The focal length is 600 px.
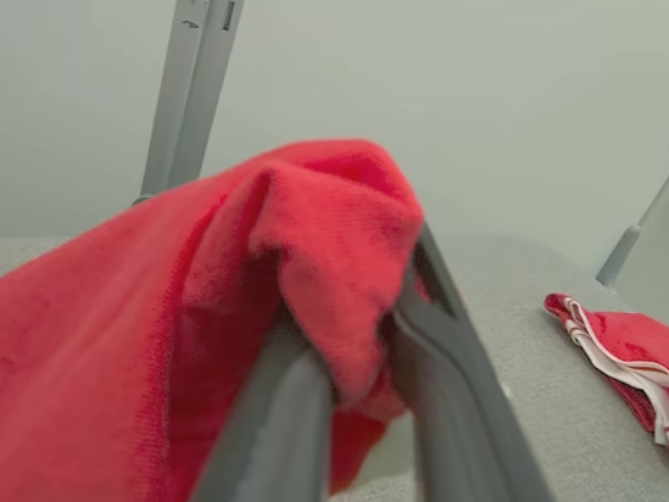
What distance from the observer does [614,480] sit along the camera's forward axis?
41.9cm

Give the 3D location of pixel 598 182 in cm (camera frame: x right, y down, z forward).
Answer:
(51.5, -13.5, 112.8)

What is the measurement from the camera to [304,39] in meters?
0.730

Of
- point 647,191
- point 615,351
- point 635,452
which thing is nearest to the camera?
point 635,452

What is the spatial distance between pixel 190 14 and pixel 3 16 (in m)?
0.191

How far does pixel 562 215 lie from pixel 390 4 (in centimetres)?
60.6

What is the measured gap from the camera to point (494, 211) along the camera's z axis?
1068 millimetres

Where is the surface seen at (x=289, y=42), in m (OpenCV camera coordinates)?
(-0.056, -0.265, 0.725)

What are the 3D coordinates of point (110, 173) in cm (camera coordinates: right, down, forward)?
(-27.7, -9.7, 73.0)

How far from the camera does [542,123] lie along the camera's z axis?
3.220 ft

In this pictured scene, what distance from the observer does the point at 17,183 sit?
2.251 feet

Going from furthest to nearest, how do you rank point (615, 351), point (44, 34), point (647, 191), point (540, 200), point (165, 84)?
point (647, 191) → point (540, 200) → point (165, 84) → point (44, 34) → point (615, 351)

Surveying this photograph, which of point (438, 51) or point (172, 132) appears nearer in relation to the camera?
point (172, 132)

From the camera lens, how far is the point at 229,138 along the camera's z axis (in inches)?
30.57

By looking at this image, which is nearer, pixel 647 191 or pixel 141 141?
pixel 141 141

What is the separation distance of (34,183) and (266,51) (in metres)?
0.319

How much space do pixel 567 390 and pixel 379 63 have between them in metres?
0.501

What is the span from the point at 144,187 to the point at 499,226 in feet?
2.132

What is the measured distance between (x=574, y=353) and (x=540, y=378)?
0.231 feet

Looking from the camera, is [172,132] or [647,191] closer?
[172,132]

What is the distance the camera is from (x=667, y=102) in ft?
3.493

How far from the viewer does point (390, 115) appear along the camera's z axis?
0.853m

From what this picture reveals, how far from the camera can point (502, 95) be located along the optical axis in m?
0.912
